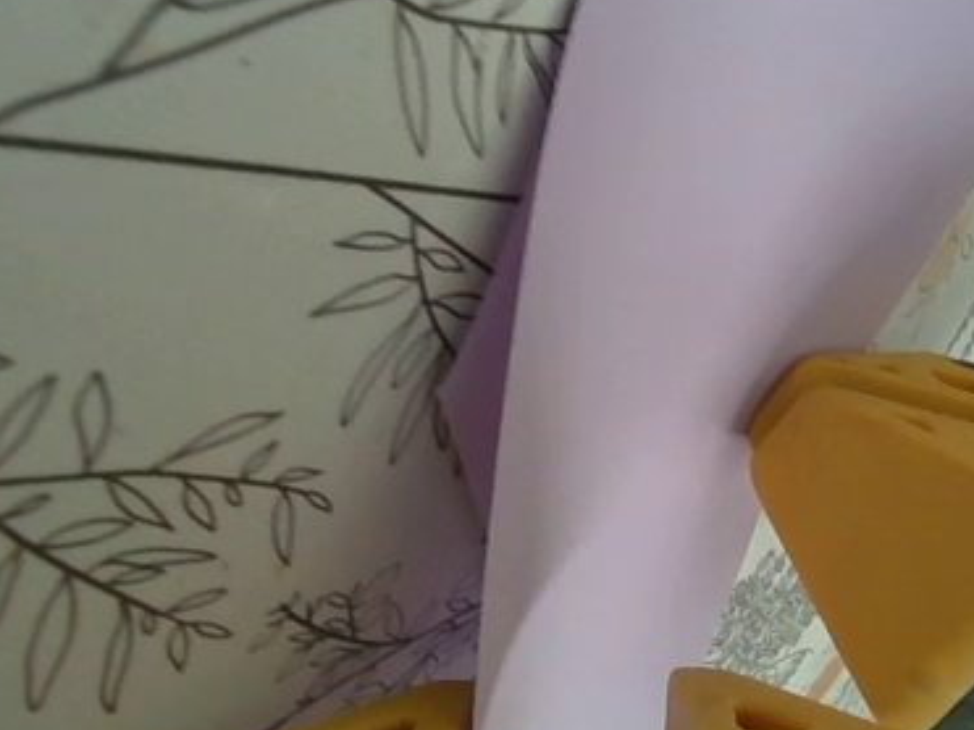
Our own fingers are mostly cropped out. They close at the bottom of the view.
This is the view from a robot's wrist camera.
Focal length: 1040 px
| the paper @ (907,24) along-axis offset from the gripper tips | 49 mm |
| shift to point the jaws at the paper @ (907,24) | 37 mm right, 54 mm up |
